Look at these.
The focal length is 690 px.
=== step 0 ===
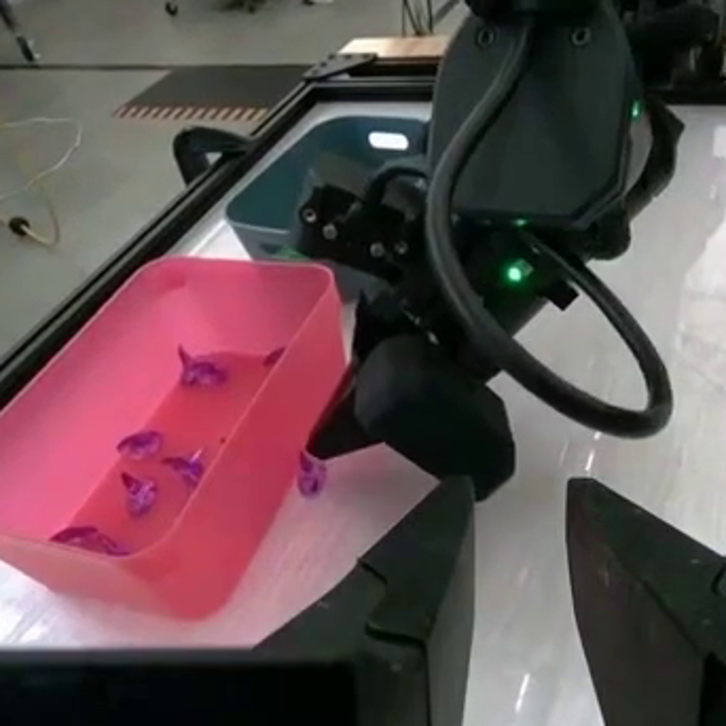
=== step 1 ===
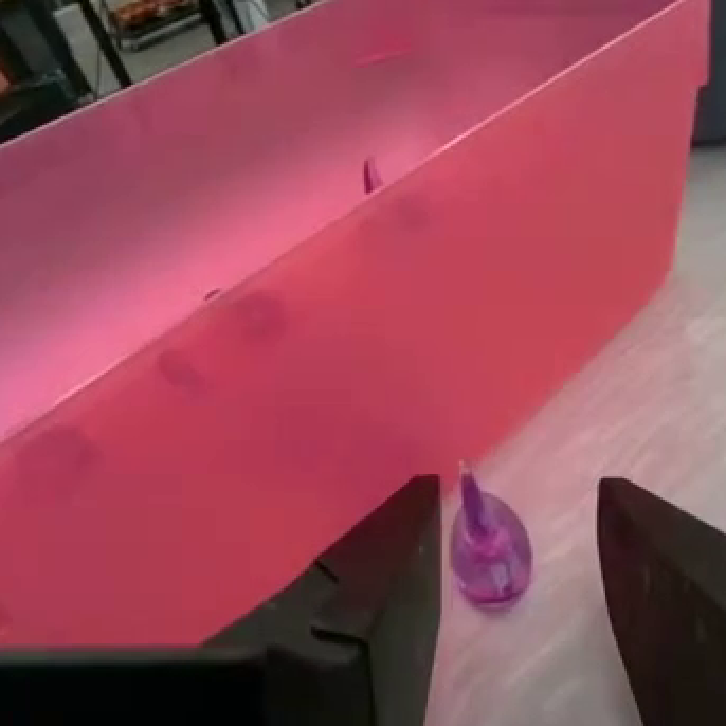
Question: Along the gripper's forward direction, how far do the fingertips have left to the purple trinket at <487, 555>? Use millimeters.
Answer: ~7 mm

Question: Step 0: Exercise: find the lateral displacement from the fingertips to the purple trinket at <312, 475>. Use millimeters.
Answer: Left by 86 mm

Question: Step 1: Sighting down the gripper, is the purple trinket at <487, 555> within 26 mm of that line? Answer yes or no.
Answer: Yes

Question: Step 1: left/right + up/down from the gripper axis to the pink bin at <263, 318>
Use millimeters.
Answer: Left by 34 mm, up by 34 mm

